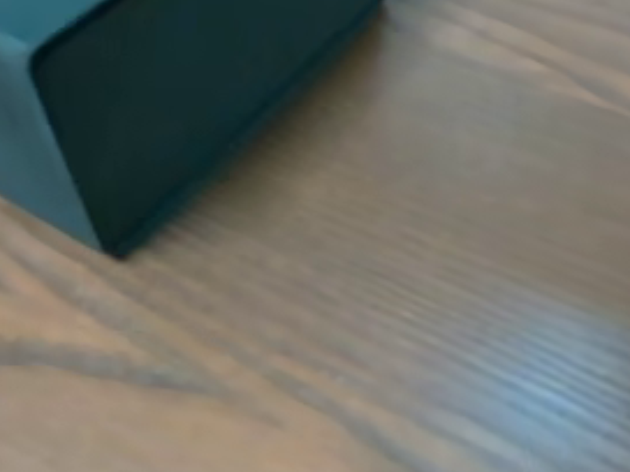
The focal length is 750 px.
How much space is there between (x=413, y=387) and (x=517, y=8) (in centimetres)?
20.1

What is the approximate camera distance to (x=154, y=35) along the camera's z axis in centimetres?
22.5

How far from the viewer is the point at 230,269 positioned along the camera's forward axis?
0.832ft

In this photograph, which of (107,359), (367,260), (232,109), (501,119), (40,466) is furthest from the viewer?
(501,119)

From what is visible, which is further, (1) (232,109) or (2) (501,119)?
(2) (501,119)

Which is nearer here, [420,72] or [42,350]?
[42,350]

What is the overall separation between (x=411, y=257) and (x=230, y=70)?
0.290ft

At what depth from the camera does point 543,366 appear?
0.225 m

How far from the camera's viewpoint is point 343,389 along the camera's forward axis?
223 millimetres

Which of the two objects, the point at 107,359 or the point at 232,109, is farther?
the point at 232,109

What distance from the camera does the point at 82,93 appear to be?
0.211 m

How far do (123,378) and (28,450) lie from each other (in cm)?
3.3

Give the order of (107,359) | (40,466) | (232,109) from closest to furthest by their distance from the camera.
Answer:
(40,466)
(107,359)
(232,109)

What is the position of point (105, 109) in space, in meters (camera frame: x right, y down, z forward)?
(-0.059, -0.035, 0.221)

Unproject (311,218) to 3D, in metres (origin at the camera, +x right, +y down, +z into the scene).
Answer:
(-0.001, -0.006, 0.267)

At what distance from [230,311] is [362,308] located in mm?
42

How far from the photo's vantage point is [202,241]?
0.261 metres

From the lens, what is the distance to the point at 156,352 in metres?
0.234

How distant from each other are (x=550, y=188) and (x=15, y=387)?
192mm

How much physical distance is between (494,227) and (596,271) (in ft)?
0.124

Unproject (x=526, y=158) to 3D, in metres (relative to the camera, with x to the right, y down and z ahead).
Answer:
(0.080, -0.029, 0.282)

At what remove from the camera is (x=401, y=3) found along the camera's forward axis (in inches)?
13.63

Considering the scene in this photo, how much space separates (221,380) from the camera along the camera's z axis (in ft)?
0.744
